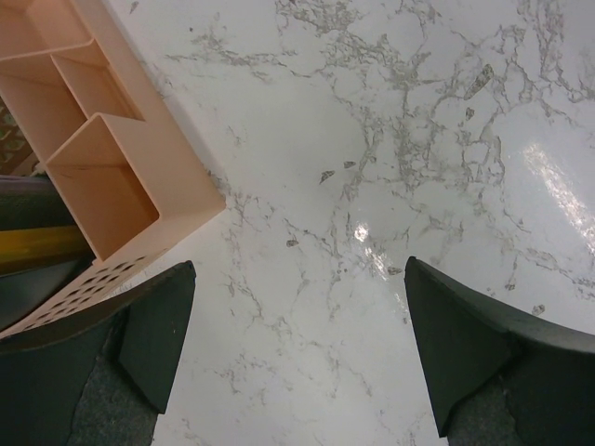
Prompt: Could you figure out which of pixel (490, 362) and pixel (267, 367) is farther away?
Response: pixel (267, 367)

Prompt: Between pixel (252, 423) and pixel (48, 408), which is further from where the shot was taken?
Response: pixel (252, 423)

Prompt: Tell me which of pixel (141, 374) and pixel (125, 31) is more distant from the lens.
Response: pixel (125, 31)

